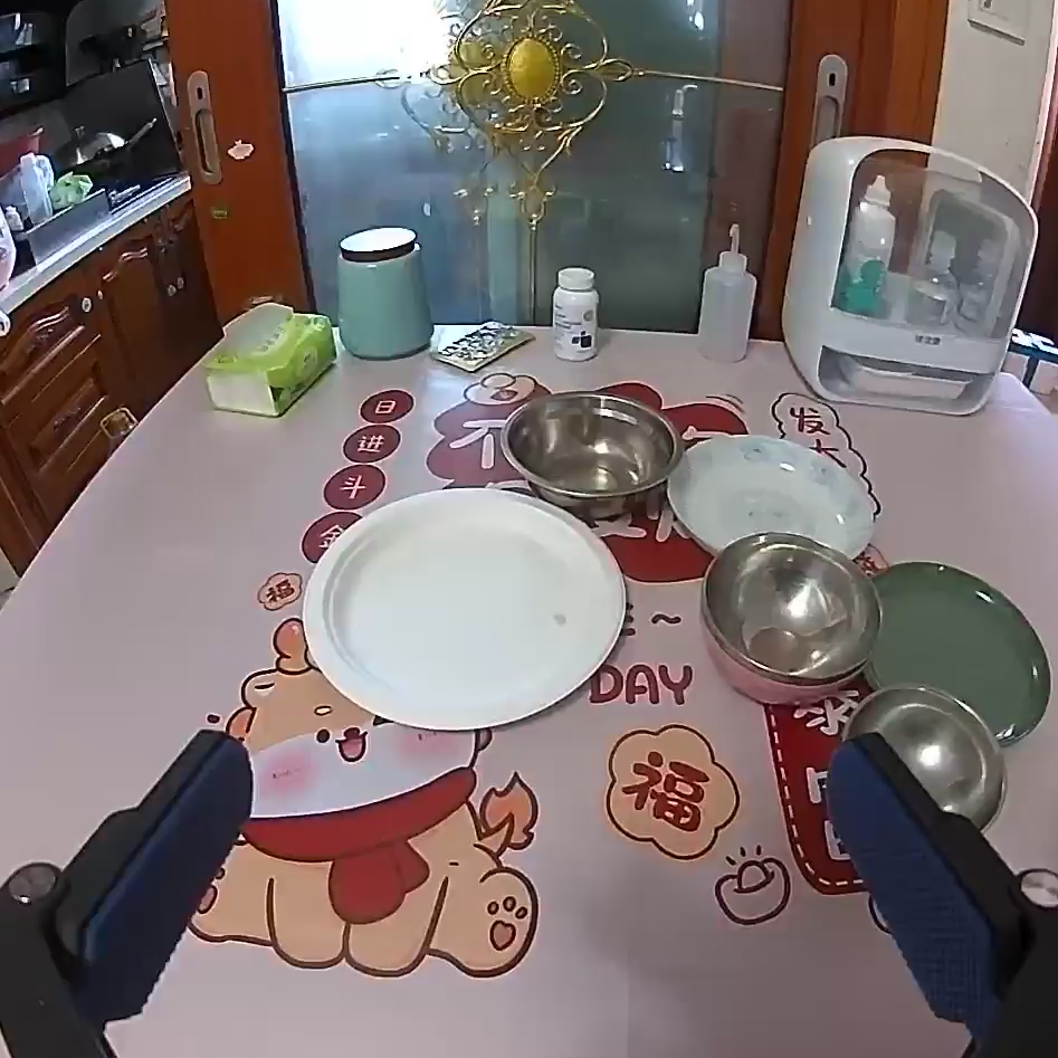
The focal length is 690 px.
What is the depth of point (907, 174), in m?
0.566
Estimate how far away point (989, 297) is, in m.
0.611
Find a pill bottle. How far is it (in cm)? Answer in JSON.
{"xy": [577, 313], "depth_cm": 73.3}
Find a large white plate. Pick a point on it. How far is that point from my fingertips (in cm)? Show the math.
Where the fingertips would meet: pixel (530, 723), depth ≈ 13.1 cm
Large white plate: pixel (465, 609), depth ≈ 49.8 cm
Ahead = object depth - fingertip depth = 49.8 - 13.1 = 36.7 cm
Right of the fingertips ≈ -4.8 cm
Down from the fingertips ≈ 1.2 cm
Total distance = sqrt(ahead^2 + right^2 + down^2) = sqrt(36.7^2 + (-4.8)^2 + 1.2^2) = 37.0 cm
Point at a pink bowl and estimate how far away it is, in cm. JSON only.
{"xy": [768, 686], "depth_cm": 39.0}
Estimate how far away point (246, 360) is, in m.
0.673
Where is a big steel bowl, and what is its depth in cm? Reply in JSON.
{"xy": [593, 453], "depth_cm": 61.7}
